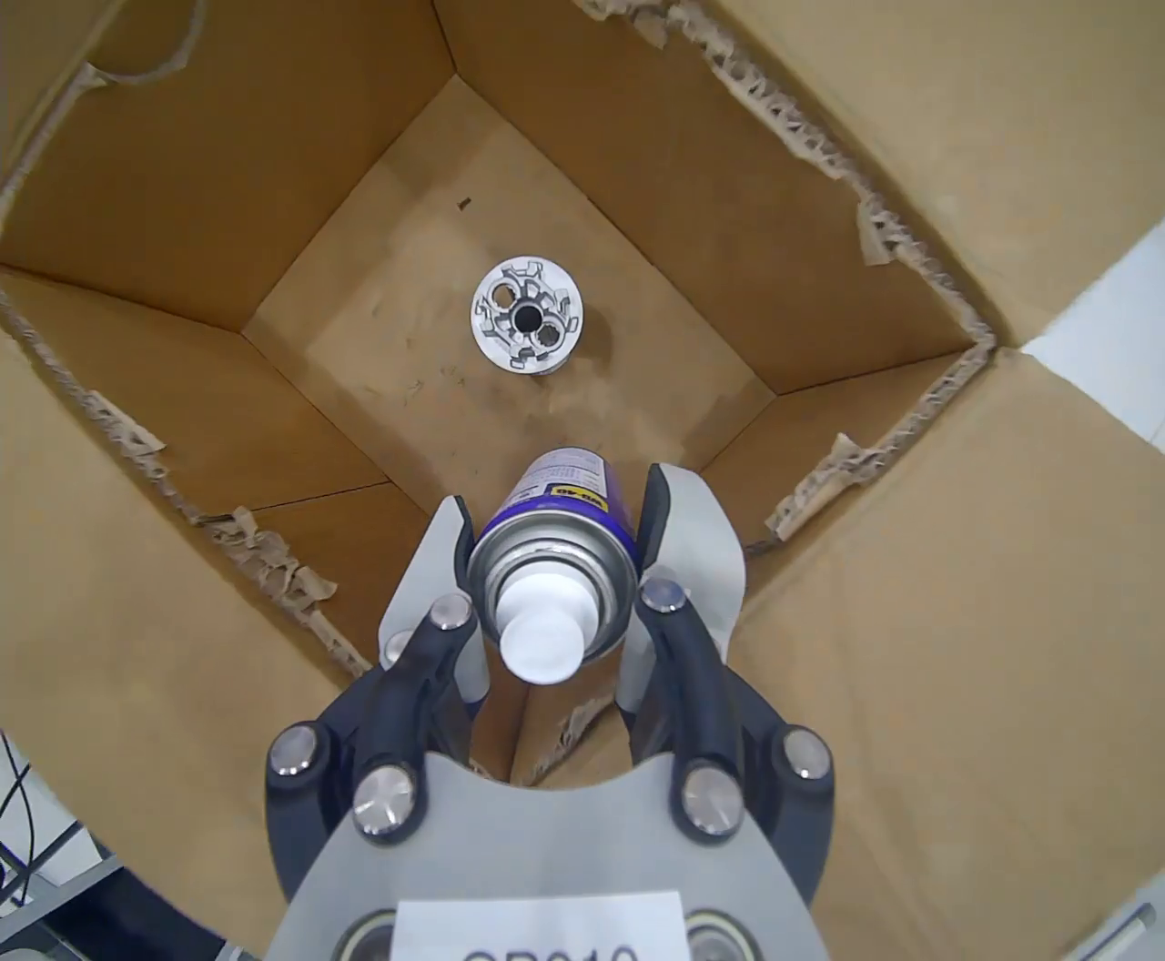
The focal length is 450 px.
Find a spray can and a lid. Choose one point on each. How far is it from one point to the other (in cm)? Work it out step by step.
Spray can: pixel (552, 565), depth ≈ 9.4 cm
Lid: pixel (548, 605), depth ≈ 8.6 cm
Offset in the image plane ≈ 0.6 cm
Depth offset = 9.4 - 8.6 = 0.8 cm
Total distance = √(offset in the image plane² + depth offset²) = √(0.6² + 0.8²) = 1.0 cm
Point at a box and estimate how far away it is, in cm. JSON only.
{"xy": [803, 218], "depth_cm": 14.7}
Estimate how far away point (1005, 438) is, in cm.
12.9
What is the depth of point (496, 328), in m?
0.231
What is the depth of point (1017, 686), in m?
0.120
